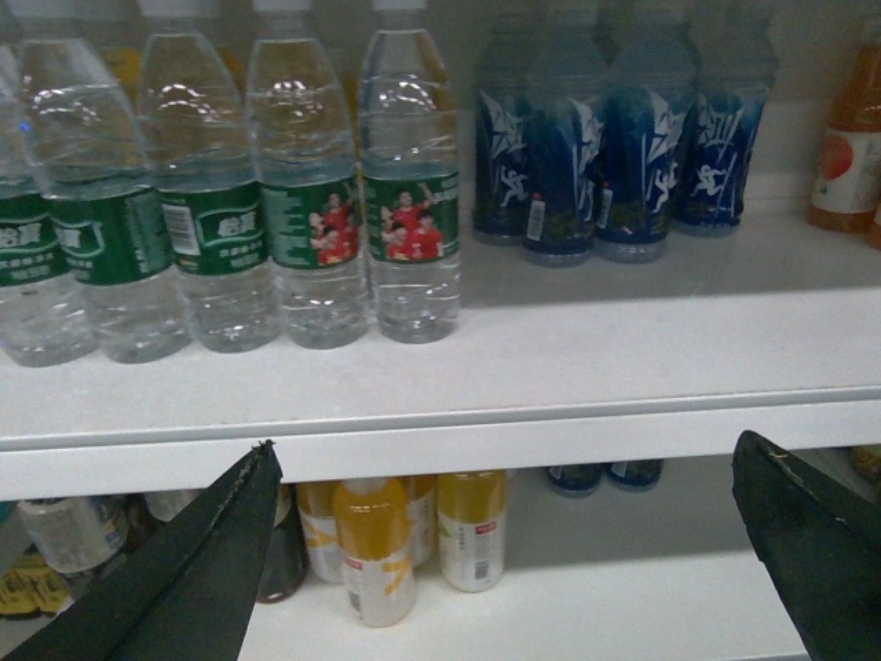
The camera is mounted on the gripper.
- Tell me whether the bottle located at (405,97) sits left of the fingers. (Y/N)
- Y
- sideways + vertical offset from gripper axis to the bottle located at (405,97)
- Aligning the claw with the bottle located at (405,97) in the gripper's frame takes 3.5 centimetres left and 3.4 centimetres up.
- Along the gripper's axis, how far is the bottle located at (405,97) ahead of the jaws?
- The fingertips would come level with the bottle located at (405,97) after a forward move of 27.1 centimetres.
